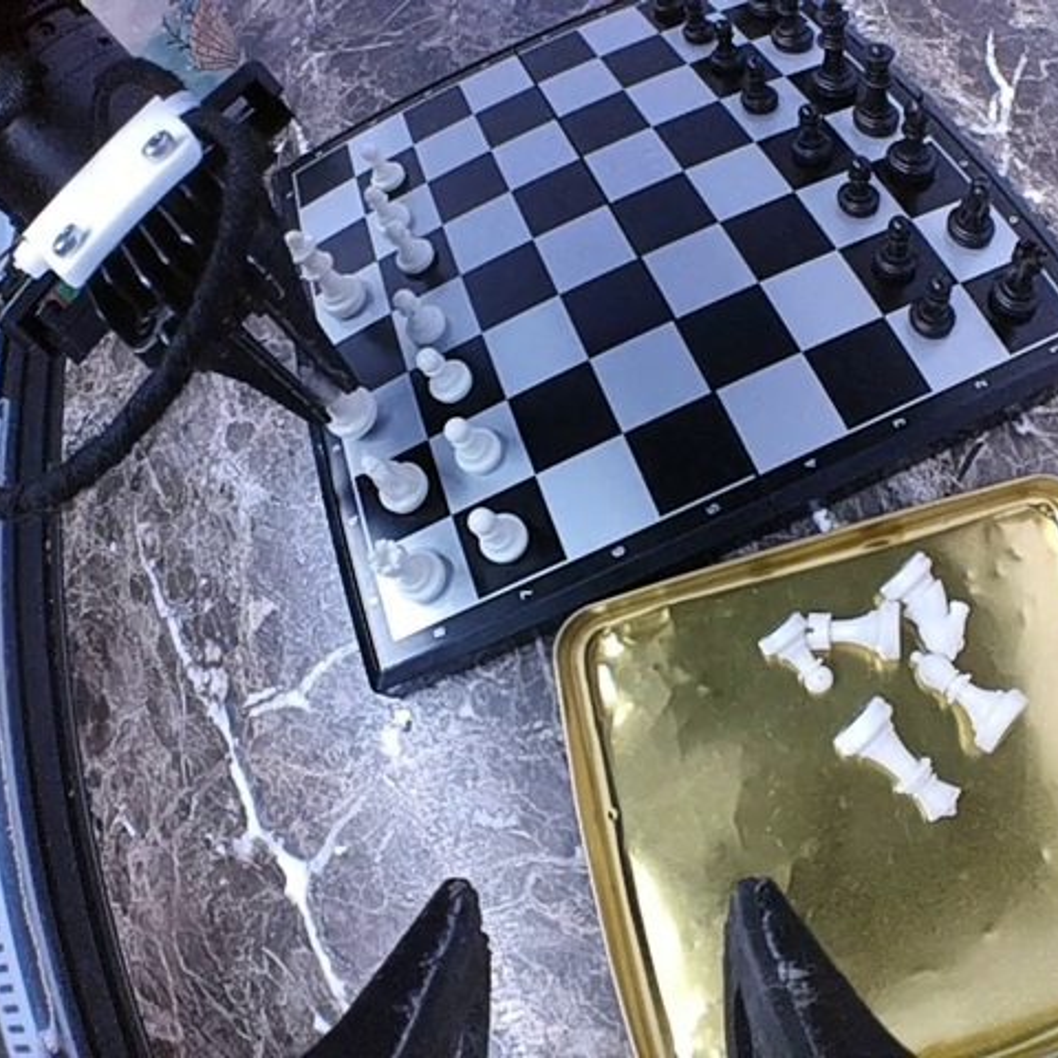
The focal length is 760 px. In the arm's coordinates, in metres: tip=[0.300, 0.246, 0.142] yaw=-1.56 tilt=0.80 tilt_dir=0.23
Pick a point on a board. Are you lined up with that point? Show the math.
Board: at (679, 336)
Spot straight below the gripper: (702, 840)
Error right in the image ≈ 0.001 m
Error up in the image ≈ 0.162 m
Image right, in the arm's axes = (cos(yaw), sin(yaw)) = (cos(-1.56), sin(-1.56)) = (0.011, -1.000)
Image up, in the arm's axes = (-sin(yaw), cos(yaw)) = (1.000, 0.011)
Move = error right · image right + error up · image up = 0.001 · (0.011, -1.000) + 0.162 · (1.000, 0.011) = (0.162, 0.001) m
Goal = tip + move = (0.300, 0.246) + (0.162, 0.001) = (0.462, 0.247) m
Length of the move = √(0.162² + 0.001²) = 0.162 m
Lined up (within 0.02 m)? 0.162 ≥ 0.02, so no
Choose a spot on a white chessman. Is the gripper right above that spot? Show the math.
White chessman: at (871, 739)
Spot straight below the gripper: (702, 840)
Error right in the image ≈ 0.051 m
Error up in the image ≈ 0.027 m
Image right, in the arm's axes = (cos(yaw), sin(yaw)) = (cos(-1.56), sin(-1.56)) = (0.011, -1.000)
Image up, in the arm's axes = (-sin(yaw), cos(yaw)) = (1.000, 0.011)
Move = error right · image right + error up · image up = 0.051 · (0.011, -1.000) + 0.027 · (1.000, 0.011) = (0.028, -0.051) m
Goal = tip + move = (0.300, 0.246) + (0.028, -0.051) = (0.328, 0.195) m
Length of the move = √(0.028² + (-0.051)²) = 0.058 m
Lined up (within 0.02 m)? 0.058 ≥ 0.02, so no
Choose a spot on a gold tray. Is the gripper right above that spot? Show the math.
Gold tray: at (1032, 924)
Spot straight below the gripper: (702, 840)
Error right in the image ≈ 0.101 m
Error up in the image ≈ -0.034 m
Image right, in the arm's axes = (cos(yaw), sin(yaw)) = (cos(-1.56), sin(-1.56)) = (0.011, -1.000)
Image up, in the arm's axes = (-sin(yaw), cos(yaw)) = (1.000, 0.011)
Move = error right · image right + error up · image up = 0.101 · (0.011, -1.000) + (-0.034) · (1.000, 0.011) = (-0.033, -0.101) m
Goal = tip + move = (0.300, 0.246) + (-0.033, -0.101) = (0.267, 0.145) m
Length of the move = √((-0.033)² + (-0.101)²) = 0.106 m
Lined up (within 0.02 m)? 0.106 ≥ 0.02, so no
